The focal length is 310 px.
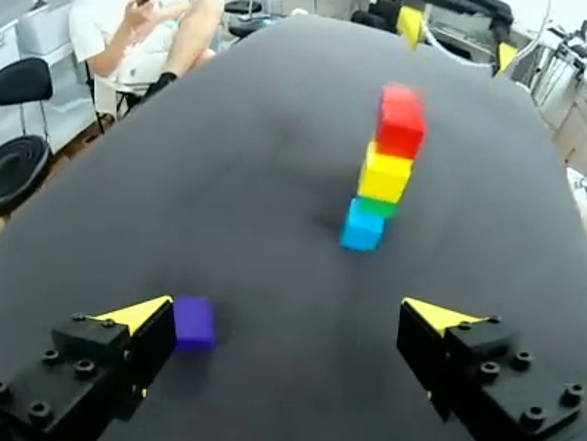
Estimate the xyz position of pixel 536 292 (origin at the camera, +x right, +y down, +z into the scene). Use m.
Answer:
(0.260, 0.085, 0.253)

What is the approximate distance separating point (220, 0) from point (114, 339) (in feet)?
4.04

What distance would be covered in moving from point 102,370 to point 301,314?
0.18 m

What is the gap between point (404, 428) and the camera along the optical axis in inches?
7.03

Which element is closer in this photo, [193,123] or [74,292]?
[74,292]

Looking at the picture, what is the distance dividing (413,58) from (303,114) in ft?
1.28

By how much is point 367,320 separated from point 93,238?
252 millimetres

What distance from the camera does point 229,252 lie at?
25.9cm

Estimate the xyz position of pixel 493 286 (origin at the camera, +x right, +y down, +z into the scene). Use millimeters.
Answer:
(197, 70, 257)

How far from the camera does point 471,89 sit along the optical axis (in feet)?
1.75

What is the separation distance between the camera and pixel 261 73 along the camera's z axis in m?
0.46

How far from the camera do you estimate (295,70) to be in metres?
0.48

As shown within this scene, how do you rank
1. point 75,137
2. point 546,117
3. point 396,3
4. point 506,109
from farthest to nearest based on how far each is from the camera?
point 546,117
point 396,3
point 75,137
point 506,109

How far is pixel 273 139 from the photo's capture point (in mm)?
358

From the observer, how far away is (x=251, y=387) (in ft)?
0.63

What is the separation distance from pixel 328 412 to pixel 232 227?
17.4 cm

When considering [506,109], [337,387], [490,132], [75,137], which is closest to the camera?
[337,387]

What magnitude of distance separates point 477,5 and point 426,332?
0.35 meters

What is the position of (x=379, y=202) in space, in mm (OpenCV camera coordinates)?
(67, -13, 234)

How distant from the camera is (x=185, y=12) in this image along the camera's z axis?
38.28 inches

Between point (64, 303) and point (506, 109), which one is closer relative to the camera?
point (64, 303)

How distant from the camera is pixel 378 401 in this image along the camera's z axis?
192 mm

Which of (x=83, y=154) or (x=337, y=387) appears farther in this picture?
(x=83, y=154)
